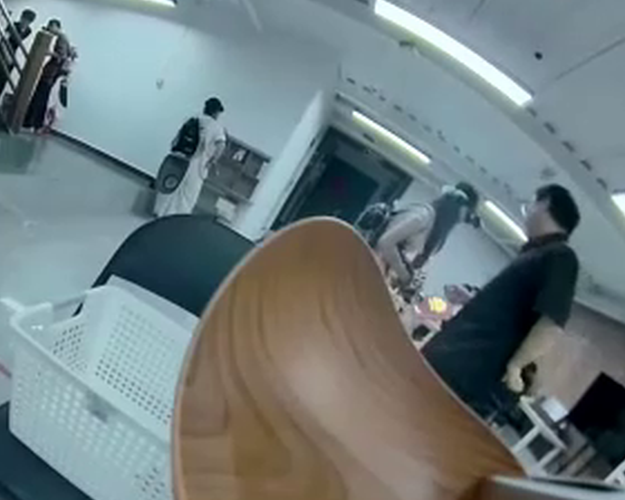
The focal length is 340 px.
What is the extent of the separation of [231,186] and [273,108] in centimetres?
110.8

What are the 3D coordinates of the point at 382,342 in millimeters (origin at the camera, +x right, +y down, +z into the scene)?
(46, 56, 214)

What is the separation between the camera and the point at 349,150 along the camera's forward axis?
21.986 ft

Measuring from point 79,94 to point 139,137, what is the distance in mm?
1234

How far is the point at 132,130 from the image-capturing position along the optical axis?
4321mm

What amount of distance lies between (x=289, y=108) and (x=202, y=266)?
13.609 ft

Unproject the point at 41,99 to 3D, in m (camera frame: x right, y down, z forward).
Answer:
(-3.246, -2.287, 3.603)

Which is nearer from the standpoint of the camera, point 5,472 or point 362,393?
point 362,393

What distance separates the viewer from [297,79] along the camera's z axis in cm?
435.5

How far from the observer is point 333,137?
264.89 inches

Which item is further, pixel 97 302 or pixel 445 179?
pixel 445 179

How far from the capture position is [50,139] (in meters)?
3.982

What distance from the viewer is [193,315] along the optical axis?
0.613 metres

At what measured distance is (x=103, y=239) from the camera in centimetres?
233.4

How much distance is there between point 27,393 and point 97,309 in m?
0.210

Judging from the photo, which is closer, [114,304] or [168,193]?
[114,304]

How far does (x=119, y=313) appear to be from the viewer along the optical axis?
20.68 inches

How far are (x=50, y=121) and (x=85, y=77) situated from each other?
0.855 m

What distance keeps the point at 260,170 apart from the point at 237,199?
1.523ft

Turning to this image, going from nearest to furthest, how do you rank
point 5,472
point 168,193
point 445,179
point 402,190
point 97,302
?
point 5,472 < point 97,302 < point 168,193 < point 445,179 < point 402,190

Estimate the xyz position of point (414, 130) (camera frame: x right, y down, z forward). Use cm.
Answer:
(144.4, -170.0, 509.9)

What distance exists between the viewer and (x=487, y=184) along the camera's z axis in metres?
5.103

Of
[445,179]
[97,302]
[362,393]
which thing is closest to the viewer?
[362,393]
